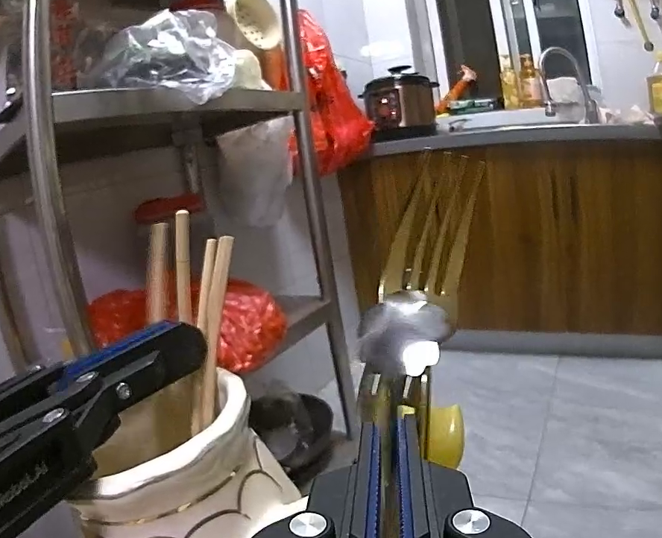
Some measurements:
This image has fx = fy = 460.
[request] What's the range from the camera to the surface at [91, 513] in centimetres?
[reply] 11 cm
[request] What's the range from the camera to the surface at [203, 75] in centimetres?
[reply] 62 cm
[request] What's the range from the camera to the surface at [531, 506] in centimetres?
[reply] 83 cm
[request] What's the range from the camera to the surface at [352, 0] in centimetres?
[reply] 182 cm
